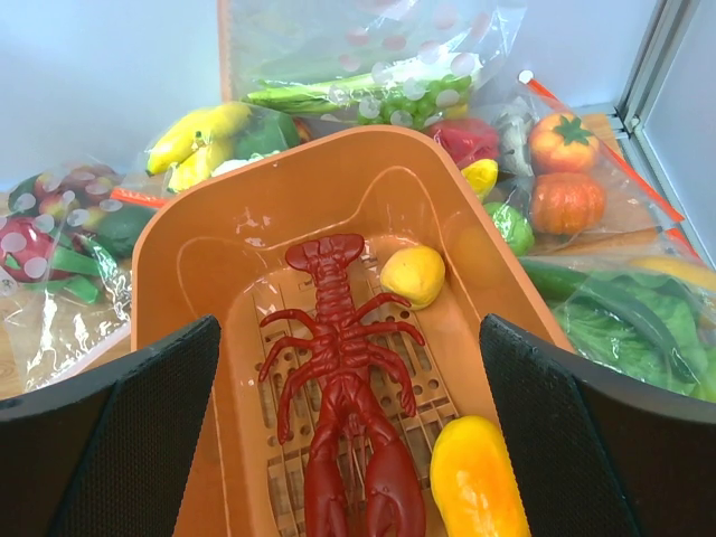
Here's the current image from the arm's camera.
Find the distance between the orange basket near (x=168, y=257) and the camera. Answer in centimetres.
38.4
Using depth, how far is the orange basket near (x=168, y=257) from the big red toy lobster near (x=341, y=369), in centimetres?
18.3
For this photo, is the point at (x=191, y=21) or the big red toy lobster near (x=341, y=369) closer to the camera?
big red toy lobster near (x=341, y=369)
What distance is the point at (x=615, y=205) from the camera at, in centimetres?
45.1
